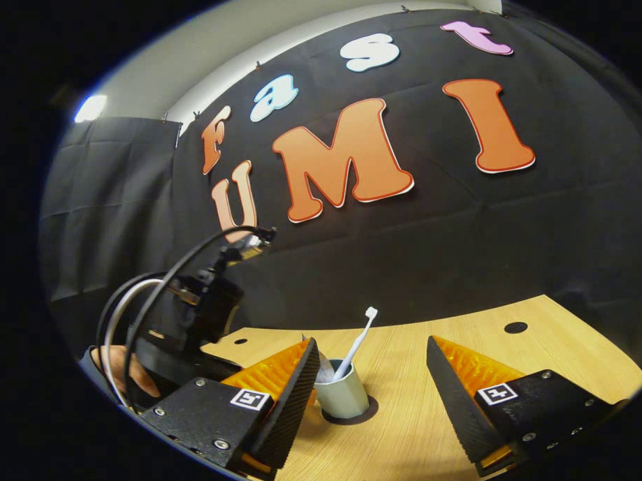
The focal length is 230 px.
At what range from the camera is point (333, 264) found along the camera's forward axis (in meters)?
0.577

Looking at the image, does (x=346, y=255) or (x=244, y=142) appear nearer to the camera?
(x=346, y=255)

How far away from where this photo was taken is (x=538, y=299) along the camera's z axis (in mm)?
327

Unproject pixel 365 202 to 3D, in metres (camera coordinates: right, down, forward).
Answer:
(0.101, -0.101, 0.503)

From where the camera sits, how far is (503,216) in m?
0.356

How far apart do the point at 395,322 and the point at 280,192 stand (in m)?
0.516

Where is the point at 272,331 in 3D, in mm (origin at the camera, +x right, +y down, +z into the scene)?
(-186, 365, 731)

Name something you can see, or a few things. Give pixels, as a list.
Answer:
- coaster [368, 412]

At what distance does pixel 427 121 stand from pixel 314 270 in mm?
517

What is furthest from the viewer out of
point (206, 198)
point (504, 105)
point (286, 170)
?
point (206, 198)

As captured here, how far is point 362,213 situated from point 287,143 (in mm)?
324

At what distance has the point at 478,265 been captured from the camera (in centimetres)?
40.2

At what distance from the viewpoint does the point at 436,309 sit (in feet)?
1.545

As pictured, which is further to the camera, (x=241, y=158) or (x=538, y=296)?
(x=241, y=158)

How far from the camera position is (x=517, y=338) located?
10.22 inches

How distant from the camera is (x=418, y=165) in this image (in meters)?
0.428

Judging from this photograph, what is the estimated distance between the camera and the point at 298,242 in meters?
0.618

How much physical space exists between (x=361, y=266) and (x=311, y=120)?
1.561 ft
